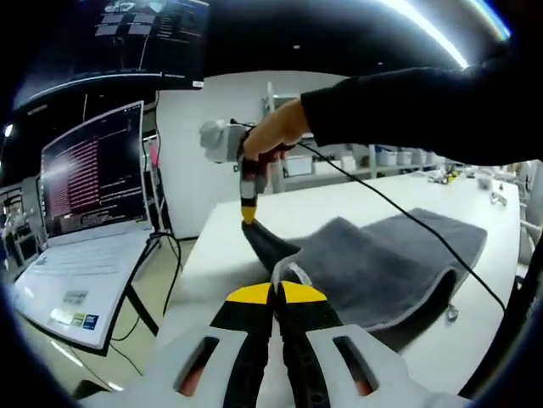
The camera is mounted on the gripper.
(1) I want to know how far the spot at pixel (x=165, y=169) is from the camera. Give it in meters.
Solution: Depth: 2.266 m.
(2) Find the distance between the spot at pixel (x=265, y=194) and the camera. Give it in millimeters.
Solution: Close to 2846 mm.
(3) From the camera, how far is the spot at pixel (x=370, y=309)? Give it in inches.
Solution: 7.5 in, roughly.
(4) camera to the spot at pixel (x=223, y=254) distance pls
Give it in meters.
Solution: Maybe 0.433 m.
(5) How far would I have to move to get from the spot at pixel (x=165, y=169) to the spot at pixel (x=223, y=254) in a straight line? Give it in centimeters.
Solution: Looks like 242.8 cm.
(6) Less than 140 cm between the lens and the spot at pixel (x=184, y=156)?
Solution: no
